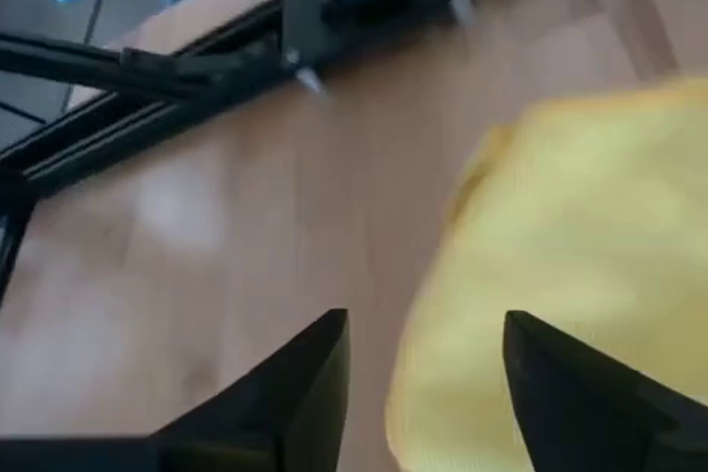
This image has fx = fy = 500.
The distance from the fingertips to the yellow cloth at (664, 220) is 0.11 m.
